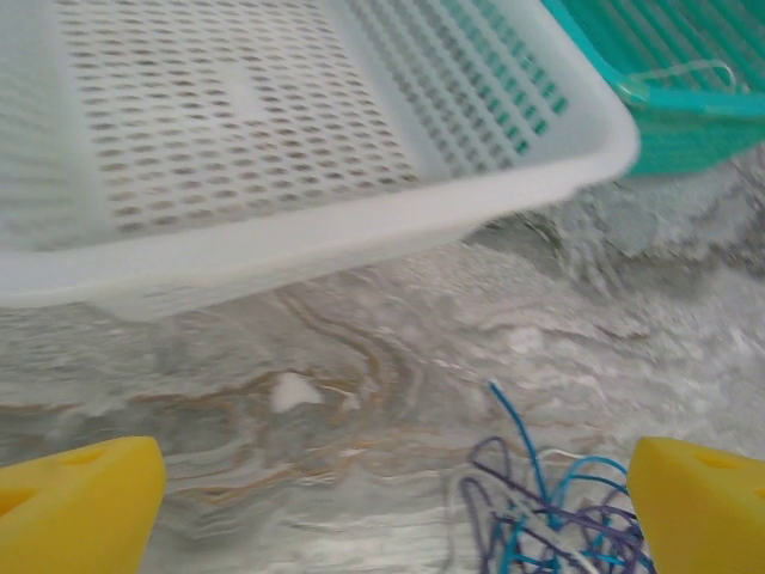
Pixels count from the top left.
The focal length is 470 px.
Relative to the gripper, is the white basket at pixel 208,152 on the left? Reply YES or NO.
YES

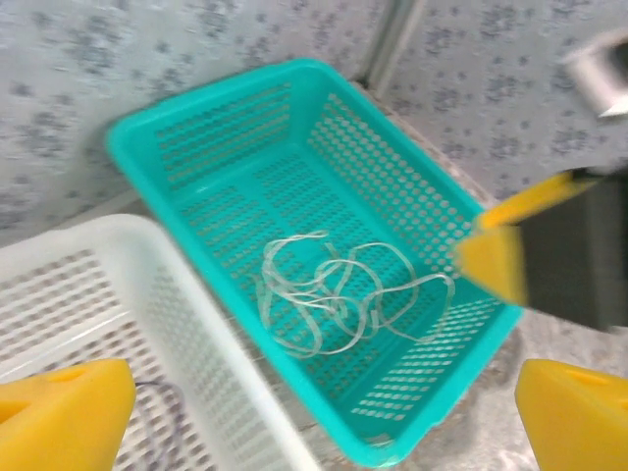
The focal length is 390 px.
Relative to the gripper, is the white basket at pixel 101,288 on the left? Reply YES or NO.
YES

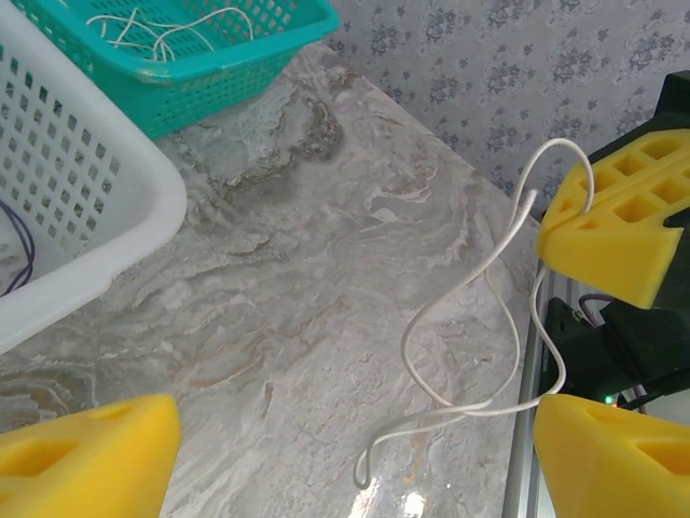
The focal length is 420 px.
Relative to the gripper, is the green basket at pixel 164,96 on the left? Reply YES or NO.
YES

